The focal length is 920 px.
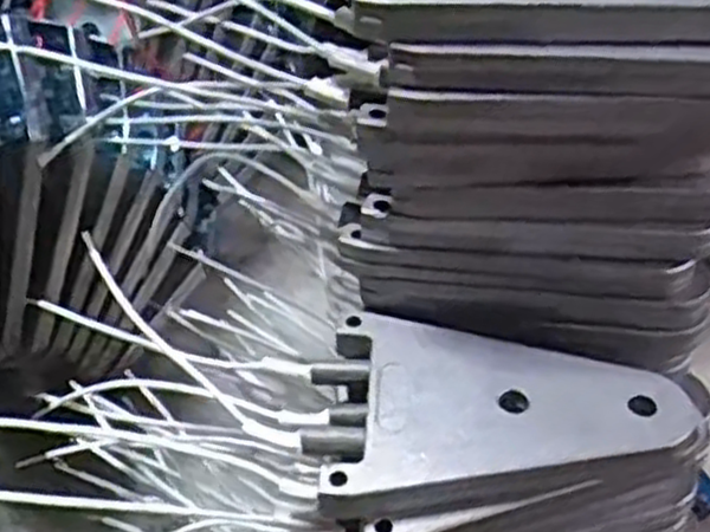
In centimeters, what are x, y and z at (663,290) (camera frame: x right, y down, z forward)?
(9.3, 0.7, 27.9)

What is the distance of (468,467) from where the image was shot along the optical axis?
25.0 centimetres

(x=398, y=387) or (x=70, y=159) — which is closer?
(x=398, y=387)

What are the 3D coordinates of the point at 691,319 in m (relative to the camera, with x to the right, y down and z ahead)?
(0.104, 0.017, 0.284)

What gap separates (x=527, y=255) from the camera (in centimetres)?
27.7

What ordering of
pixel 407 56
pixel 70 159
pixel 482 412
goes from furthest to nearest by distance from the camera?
1. pixel 70 159
2. pixel 482 412
3. pixel 407 56

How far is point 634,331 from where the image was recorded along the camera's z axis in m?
0.285

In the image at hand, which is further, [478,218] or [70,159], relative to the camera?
[70,159]

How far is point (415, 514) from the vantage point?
24.8 cm

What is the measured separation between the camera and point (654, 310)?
0.923 ft

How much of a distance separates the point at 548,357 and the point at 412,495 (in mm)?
62

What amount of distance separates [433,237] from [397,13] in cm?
7.1

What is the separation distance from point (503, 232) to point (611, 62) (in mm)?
62

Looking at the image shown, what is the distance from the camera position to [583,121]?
0.797 ft

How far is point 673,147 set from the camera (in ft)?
0.830

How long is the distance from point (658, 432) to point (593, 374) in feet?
0.085

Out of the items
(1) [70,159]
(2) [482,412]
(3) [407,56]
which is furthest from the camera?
(1) [70,159]

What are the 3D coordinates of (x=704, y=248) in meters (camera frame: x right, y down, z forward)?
(0.105, -0.005, 0.276)

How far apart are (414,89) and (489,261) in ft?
0.214

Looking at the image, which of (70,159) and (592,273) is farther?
(70,159)

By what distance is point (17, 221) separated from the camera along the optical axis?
1.148 feet

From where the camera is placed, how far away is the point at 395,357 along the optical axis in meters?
0.278
